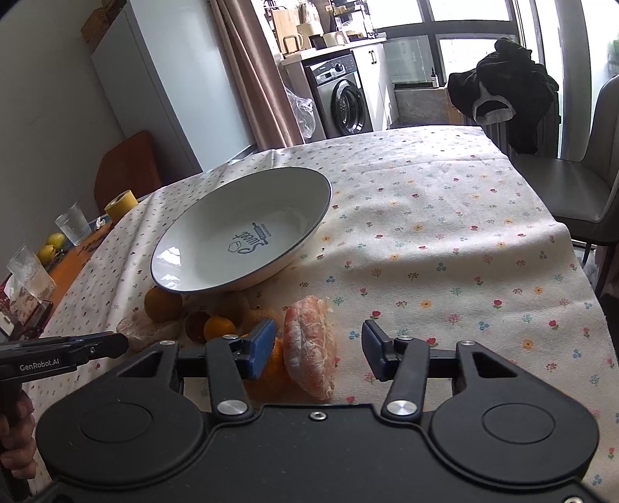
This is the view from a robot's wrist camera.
ok so the orange located at (277, 361) and pixel (291, 53), which one is further away from the camera in this shot Pixel (291, 53)
does pixel (227, 262) sit further than 40 centimetres away from the lens
Reply YES or NO. NO
Which has the larger distance to the camera, pixel (343, 395) or pixel (158, 285)? Pixel (158, 285)
Tell me if pixel (295, 129) is nearer to the camera than 70 centimetres. Reply YES or NO. NO
What's the camera's distance to pixel (322, 190)? Roughly 28.2 centimetres
What is the depth value of pixel (551, 302)? Roughly 15.1 centimetres
